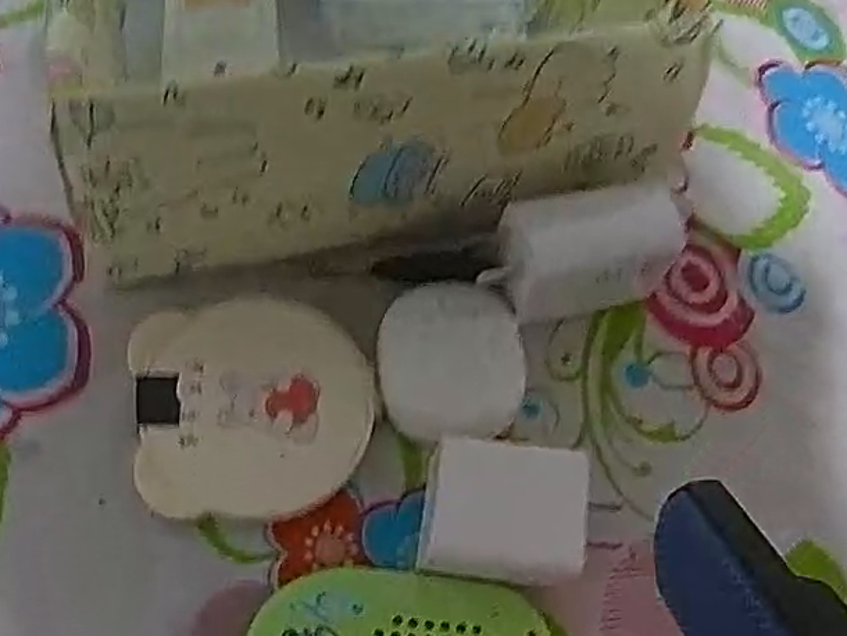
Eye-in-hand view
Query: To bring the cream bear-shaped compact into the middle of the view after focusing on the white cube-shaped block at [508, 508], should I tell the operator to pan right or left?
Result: left
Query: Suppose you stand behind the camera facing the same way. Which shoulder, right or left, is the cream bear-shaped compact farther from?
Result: right
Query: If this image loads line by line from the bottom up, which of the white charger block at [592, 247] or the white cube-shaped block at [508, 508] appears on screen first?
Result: the white cube-shaped block
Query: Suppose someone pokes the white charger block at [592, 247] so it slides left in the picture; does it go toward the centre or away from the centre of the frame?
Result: toward the centre
